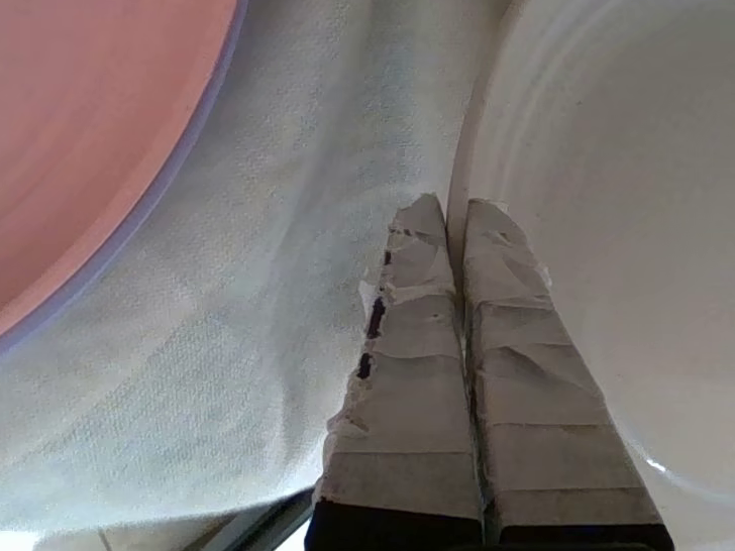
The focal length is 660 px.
The estimated depth of the point at (324, 371) from the camera is 0.160 m.
Measured from the camera, the point at (51, 109) is 0.121 m away.
The distance from the camera to the point at (698, 43) is 0.169 m.
The estimated depth of the point at (281, 70) from the camera is 0.133 m.
From the viewpoint of this photo, the point at (255, 352) is 0.146 m away.
